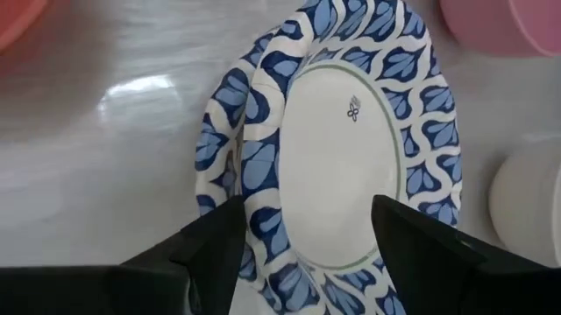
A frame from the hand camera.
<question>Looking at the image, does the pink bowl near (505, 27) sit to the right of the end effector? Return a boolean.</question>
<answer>true</answer>
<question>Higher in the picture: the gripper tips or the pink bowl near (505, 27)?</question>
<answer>the pink bowl near (505, 27)</answer>
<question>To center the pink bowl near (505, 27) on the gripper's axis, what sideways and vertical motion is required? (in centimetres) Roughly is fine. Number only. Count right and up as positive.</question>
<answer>(16, 8)</answer>
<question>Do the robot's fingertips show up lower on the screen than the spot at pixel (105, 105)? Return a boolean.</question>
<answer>true</answer>
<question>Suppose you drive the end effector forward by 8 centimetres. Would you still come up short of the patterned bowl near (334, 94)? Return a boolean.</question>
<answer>true</answer>
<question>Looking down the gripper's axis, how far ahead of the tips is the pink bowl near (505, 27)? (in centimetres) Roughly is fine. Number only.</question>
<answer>14</answer>
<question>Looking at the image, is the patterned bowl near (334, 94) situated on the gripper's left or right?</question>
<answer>right</answer>
